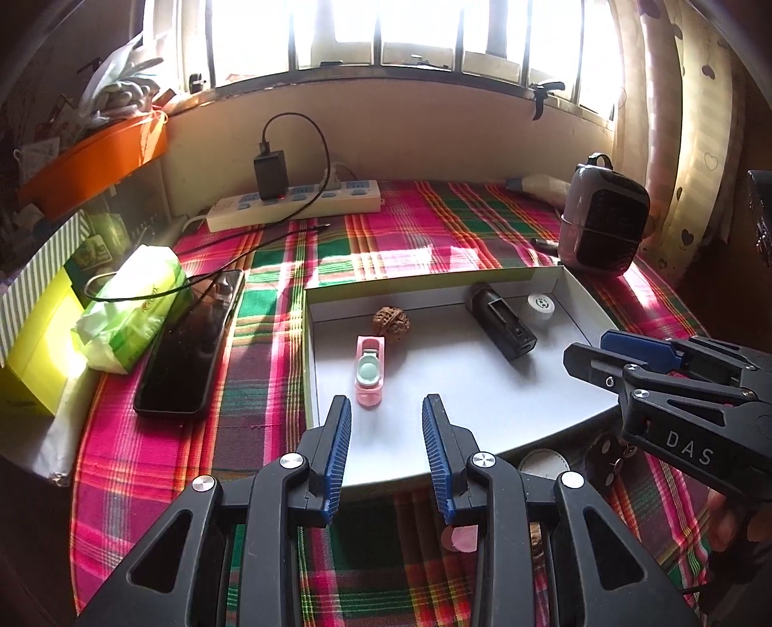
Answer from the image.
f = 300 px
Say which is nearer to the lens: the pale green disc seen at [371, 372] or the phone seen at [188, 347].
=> The pale green disc is the nearer one.
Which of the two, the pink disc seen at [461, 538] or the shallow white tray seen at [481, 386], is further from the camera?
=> Farther: the shallow white tray
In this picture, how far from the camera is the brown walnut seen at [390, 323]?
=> About 20.5 centimetres from the camera.
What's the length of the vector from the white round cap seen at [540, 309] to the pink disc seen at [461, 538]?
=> Straight line: 18.7 centimetres.
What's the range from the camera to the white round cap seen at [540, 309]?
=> 22.6 centimetres or so.
